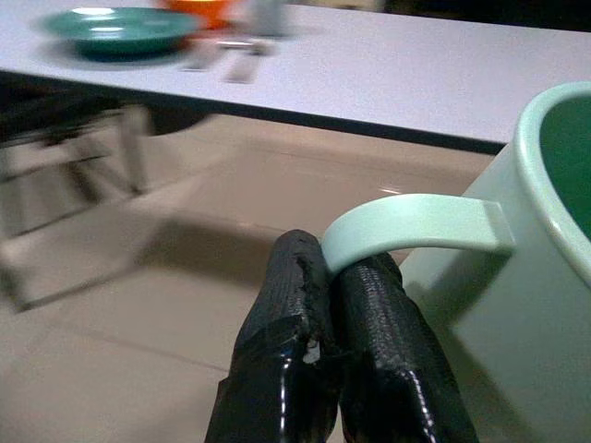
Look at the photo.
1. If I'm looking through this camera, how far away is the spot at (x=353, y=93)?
41.4 cm
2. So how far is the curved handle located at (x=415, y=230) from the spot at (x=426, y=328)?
1.8 cm
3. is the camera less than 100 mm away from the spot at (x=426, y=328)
Yes
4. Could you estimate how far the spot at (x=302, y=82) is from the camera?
43.8 cm
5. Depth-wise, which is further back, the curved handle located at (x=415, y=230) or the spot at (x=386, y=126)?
The spot at (x=386, y=126)
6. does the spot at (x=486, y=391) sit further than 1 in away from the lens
Yes
